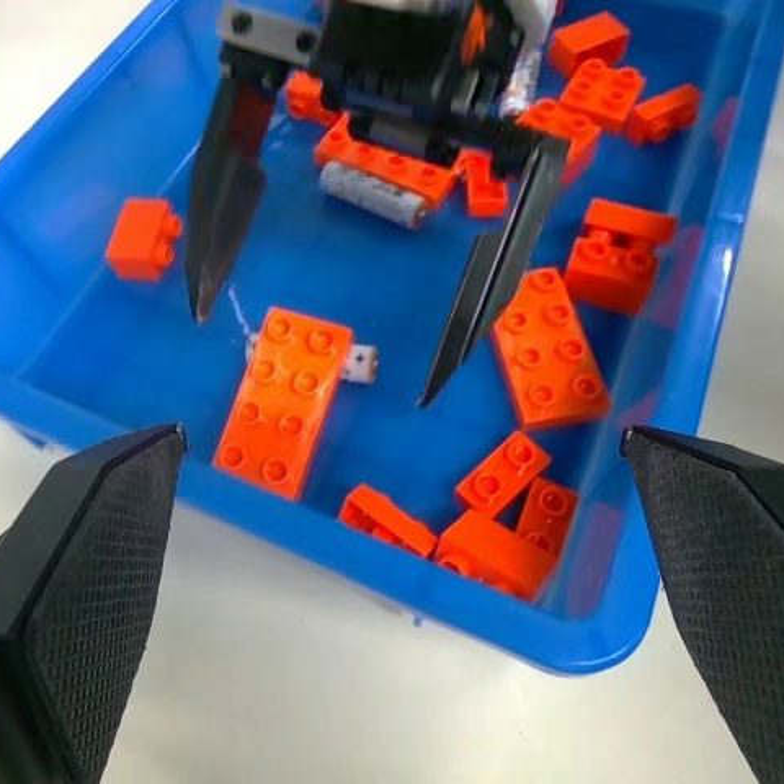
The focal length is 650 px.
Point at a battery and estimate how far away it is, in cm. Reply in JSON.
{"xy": [366, 191], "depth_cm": 25.8}
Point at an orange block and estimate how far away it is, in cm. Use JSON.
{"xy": [286, 392], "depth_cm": 21.0}
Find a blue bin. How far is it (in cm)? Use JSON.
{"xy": [7, 311], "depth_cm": 22.5}
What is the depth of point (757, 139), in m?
0.198
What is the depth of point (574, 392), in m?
0.209
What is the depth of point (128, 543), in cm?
7.8
